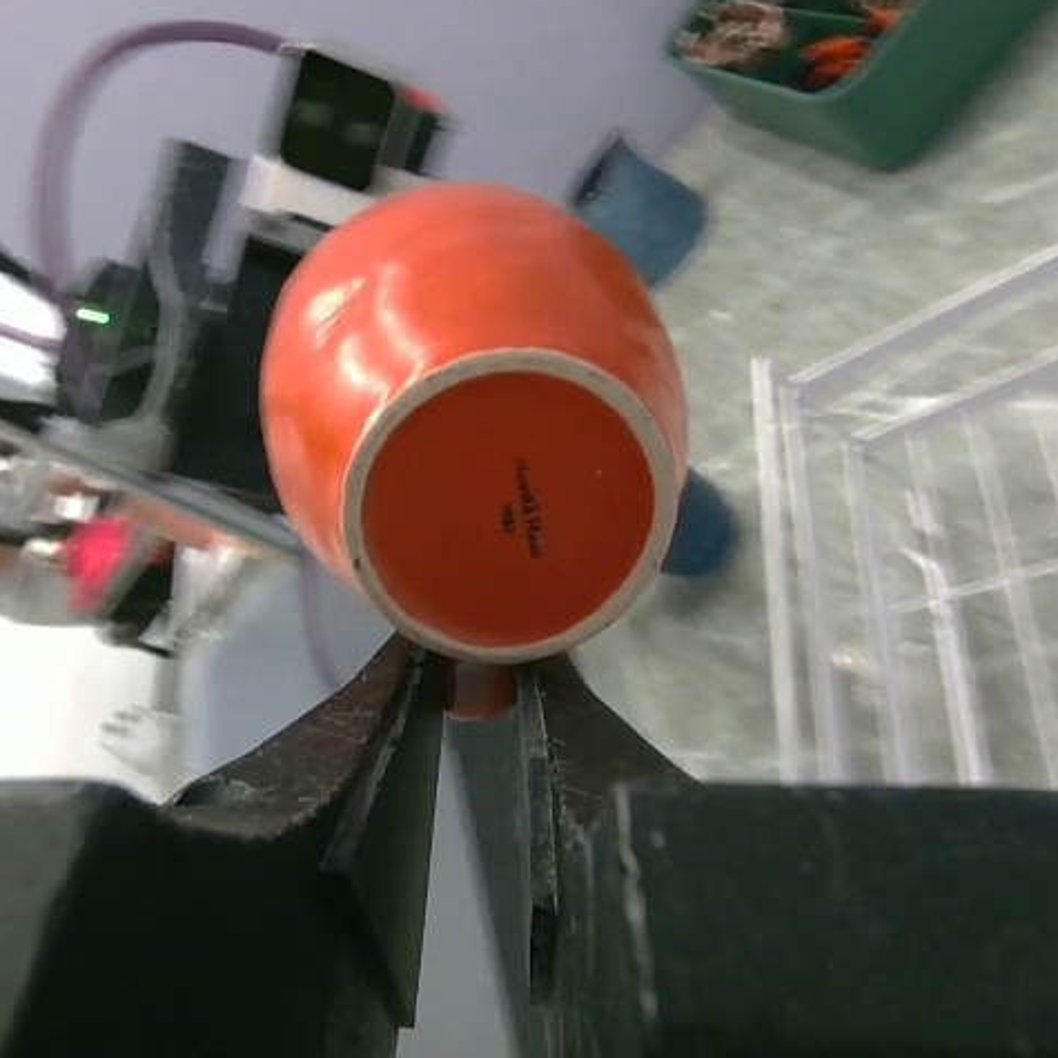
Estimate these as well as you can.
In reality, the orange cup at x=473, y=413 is 6.4 cm wide.
